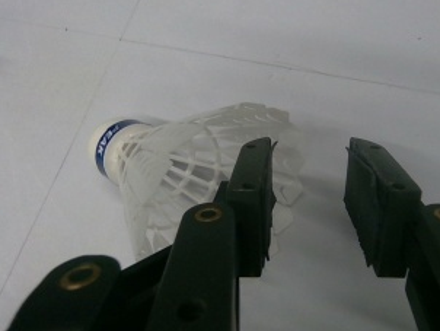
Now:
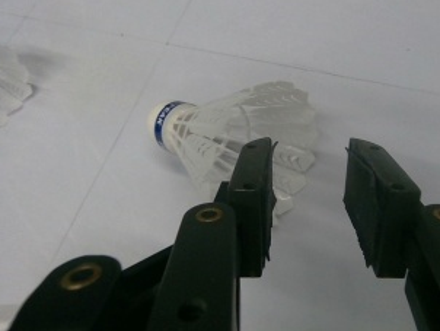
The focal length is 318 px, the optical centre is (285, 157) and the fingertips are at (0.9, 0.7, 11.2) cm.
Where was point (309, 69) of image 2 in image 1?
[294, 67]
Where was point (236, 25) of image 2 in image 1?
[204, 13]
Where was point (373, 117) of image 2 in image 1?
[375, 124]
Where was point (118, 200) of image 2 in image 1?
[65, 240]
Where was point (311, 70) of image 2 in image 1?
[296, 68]
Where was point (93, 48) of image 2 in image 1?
[33, 47]
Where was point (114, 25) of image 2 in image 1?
[57, 17]
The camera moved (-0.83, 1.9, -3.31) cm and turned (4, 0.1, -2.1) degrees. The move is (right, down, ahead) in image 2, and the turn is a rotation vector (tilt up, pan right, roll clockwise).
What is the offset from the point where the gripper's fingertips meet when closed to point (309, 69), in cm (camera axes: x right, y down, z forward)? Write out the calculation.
In image 1: (294, 67)
Lens distortion: small
Without the rotation = (294, 67) rotated by (-4, -0.1, 2.1) degrees = (296, 91)
Parallax in y = 91 − 69 = 22 px
Pixels from centre = 91 − 157 = -66 px
Depth = (focal length × move down − pixels from centre × move ahead) ÷ parallax = (318 × 1.9 − (-66) × (-3.31)) ÷ 22 = (604.2 − 218.46) ÷ 22 = 385.74 ÷ 22 = 17.5 cm
Right of the camera = (x − centre x) × depth ÷ focal length = (309 − 285) × 17.5 ÷ 318 = 1.3 cm
Down from the camera = (y − centre y) × depth ÷ focal length = (69 − 157) × 17.5 ÷ 318 = -4.8 cm
Offset = (right, down, depth) − fingertips = (1.3, -4.8, 17.5) − (0.9, 0.7, 11.2) = (0.4, -5.5, 6.3) cm
Between the fingers? no
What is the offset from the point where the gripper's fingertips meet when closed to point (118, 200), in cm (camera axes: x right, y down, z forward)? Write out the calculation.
In image 1: (65, 240)
Lens distortion: small
Without the rotation = (65, 240) rotated by (-4, -0.1, 2.1) degrees = (56, 256)
Parallax in x = 56 − 118 = -62 px
Pixels from centre = 56 − 285 = -229 px
Depth = (focal length × move right − pixels from centre × move ahead) ÷ parallax = (318 × (-0.83) − (-229) × (-3.31)) ÷ (-62) = (-263.94 − 757.99) ÷ (-62) = -1021.93 ÷ (-62) = 16.5 cm
Right of the camera = (x − centre x) × depth ÷ focal length = (118 − 285) × 16.5 ÷ 318 = -8.7 cm
Down from the camera = (y − centre y) × depth ÷ focal length = (200 − 157) × 16.5 ÷ 318 = 2.2 cm
Offset = (right, down, depth) − fingertips = (-8.7, 2.2, 16.5) − (0.9, 0.7, 11.2) = (-9.6, 1.5, 5.3) cm
Between the fingers? no
